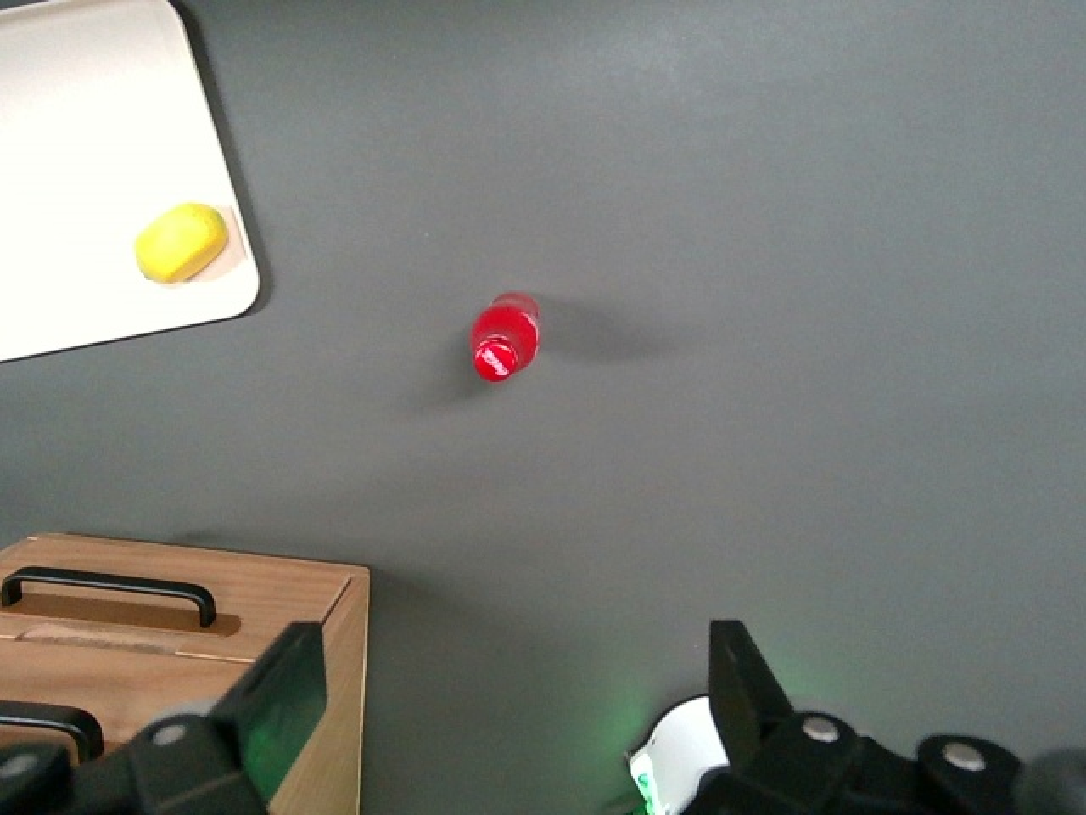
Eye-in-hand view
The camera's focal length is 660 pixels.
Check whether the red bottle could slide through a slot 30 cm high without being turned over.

yes

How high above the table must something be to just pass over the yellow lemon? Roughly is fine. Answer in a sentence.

Its top is 4 cm up.

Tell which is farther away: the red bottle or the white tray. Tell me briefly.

The white tray.

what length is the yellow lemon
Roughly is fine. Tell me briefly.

close to 8 cm

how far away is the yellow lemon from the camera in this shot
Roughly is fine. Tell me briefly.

Maybe 53 cm.

